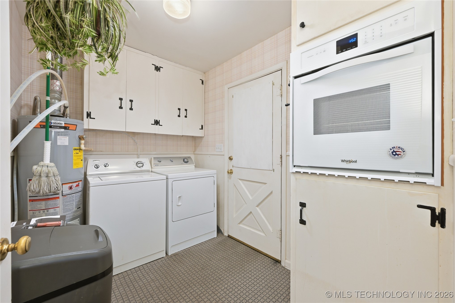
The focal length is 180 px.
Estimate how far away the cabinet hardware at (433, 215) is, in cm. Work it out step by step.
Opposite edges: (416, 206), (445, 210)
Actual span ≈ 11.4 cm
Apparent span = √((445 - 416)² + (210 - 206)²) = 29 px
Distance = focal length · actual span / apparent span = 180 · 11.4 / 29 = 70.8 cm
